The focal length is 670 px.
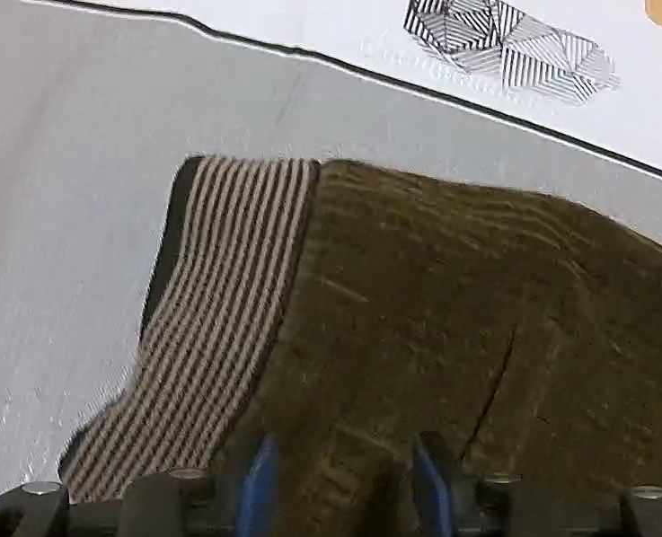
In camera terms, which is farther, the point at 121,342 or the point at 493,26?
the point at 493,26

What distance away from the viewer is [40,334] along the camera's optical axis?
0.245m

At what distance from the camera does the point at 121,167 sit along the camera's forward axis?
11.08 inches

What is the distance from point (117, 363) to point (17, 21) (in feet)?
0.666

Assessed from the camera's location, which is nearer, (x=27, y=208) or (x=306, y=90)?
(x=27, y=208)

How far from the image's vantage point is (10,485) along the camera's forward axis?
0.218 meters

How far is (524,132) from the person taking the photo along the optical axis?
316 mm

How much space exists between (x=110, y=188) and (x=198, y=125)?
0.164 feet

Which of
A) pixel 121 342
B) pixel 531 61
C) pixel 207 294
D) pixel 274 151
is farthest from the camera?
pixel 531 61

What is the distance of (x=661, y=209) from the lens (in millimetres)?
307

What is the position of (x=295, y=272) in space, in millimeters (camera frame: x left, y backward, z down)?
(10, -190, 1)

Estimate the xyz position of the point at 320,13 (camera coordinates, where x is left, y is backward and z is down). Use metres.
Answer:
(0.006, -0.335, -0.134)

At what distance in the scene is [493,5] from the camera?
35.7 cm

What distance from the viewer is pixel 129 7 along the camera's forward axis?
324mm

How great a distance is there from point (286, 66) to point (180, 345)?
0.184 meters

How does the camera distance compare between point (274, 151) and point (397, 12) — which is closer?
point (274, 151)

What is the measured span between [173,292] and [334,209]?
5.4cm

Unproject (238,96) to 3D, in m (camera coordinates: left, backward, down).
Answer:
(0.044, -0.305, -0.081)

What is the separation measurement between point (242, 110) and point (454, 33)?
0.126 metres

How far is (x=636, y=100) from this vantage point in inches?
13.33

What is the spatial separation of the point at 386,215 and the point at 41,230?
15.4cm

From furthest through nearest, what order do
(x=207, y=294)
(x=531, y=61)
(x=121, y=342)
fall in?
(x=531, y=61), (x=121, y=342), (x=207, y=294)

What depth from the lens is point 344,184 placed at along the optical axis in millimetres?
205
